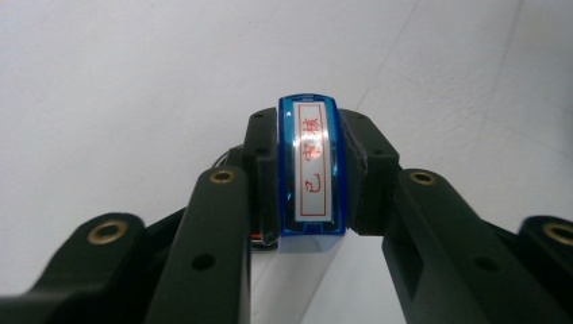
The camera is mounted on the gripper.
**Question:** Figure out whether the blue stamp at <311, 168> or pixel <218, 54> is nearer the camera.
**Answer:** The nearer one is the blue stamp at <311, 168>.

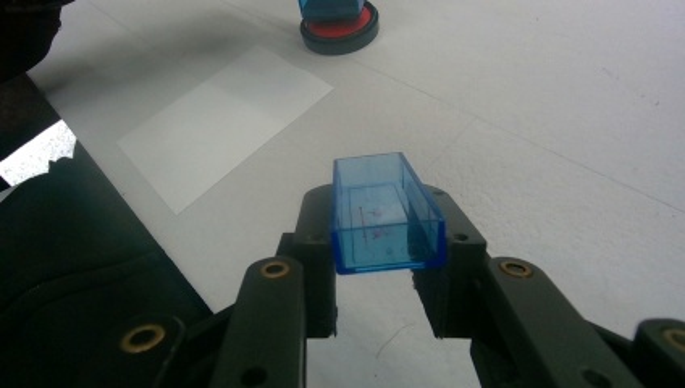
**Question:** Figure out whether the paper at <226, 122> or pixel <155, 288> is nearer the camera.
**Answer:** The nearer one is pixel <155, 288>.

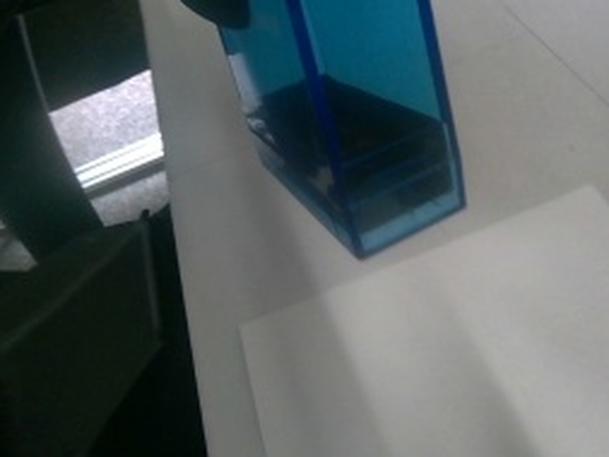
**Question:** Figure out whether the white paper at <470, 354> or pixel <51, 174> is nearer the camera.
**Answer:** The nearer one is the white paper at <470, 354>.

